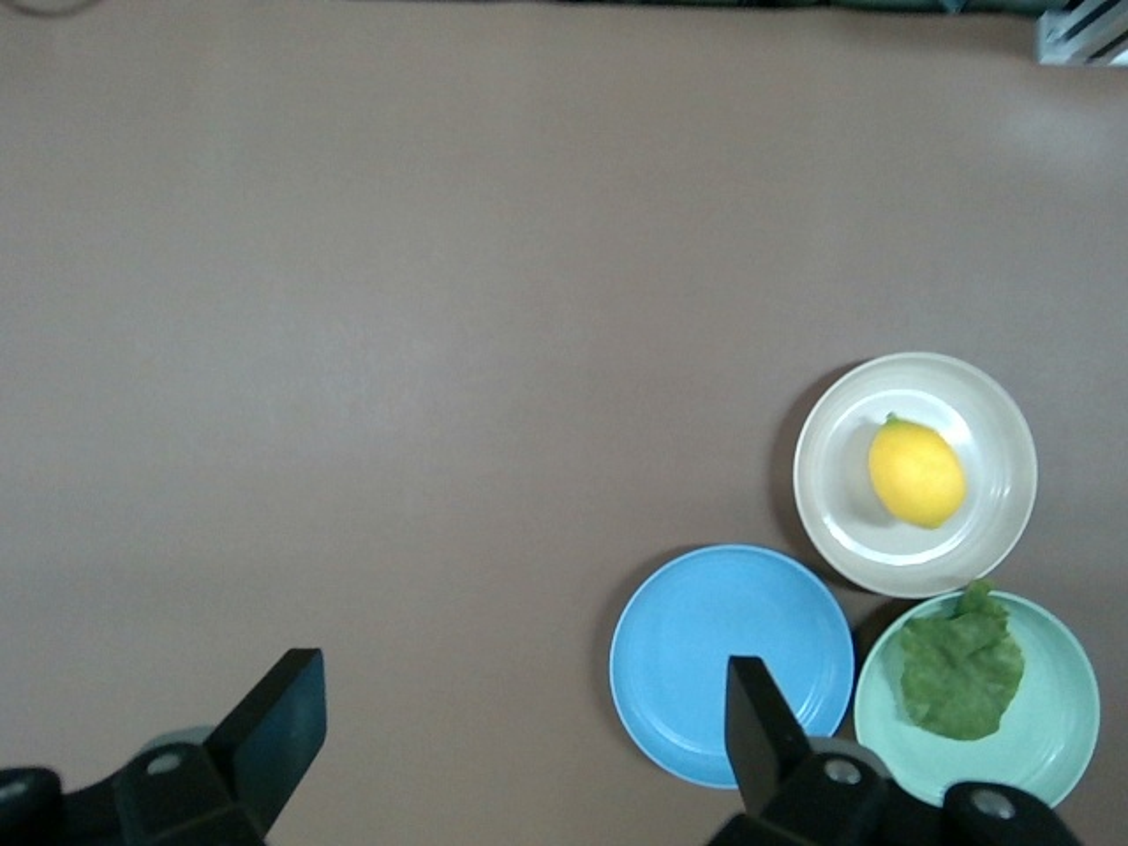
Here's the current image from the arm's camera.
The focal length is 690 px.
Is the lemon closer to the image's left edge than to its right edge?
Answer:
no
Reading the picture upward from its lower edge, which comes last, the lettuce or the lemon?
Answer:
the lemon
